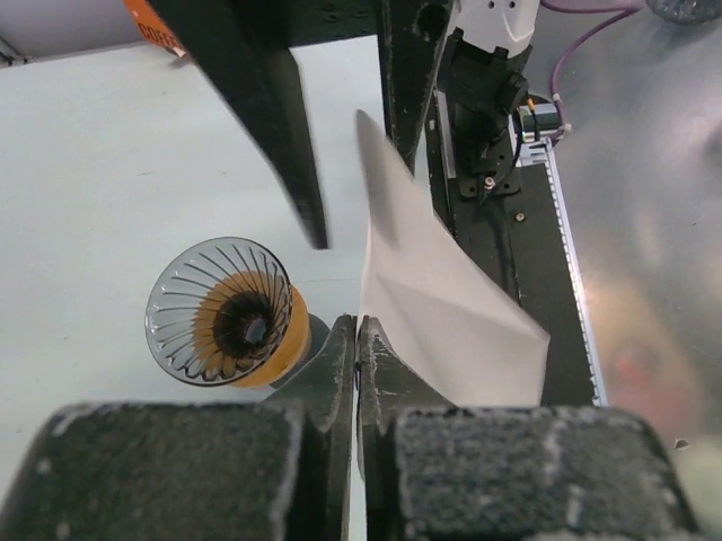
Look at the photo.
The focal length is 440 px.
### Would you say point 270,263 is behind point 656,118, depth-wise, from the camera's view?
no

### What is the distance between the camera and point 325,286?
approx. 52.3 centimetres

### Give me the range from the camera to point 339,224.
approx. 55.1 centimetres

### What's the z-distance of point 156,425 from the camera?
approx. 3.3 centimetres

### Camera distance of point 102,242?
approx. 59.0 centimetres

### So how far away from us is point 507,133 in this picture?
approx. 54.1 centimetres

### Can you measure point 270,263 to point 102,242?
approx. 38.9 centimetres

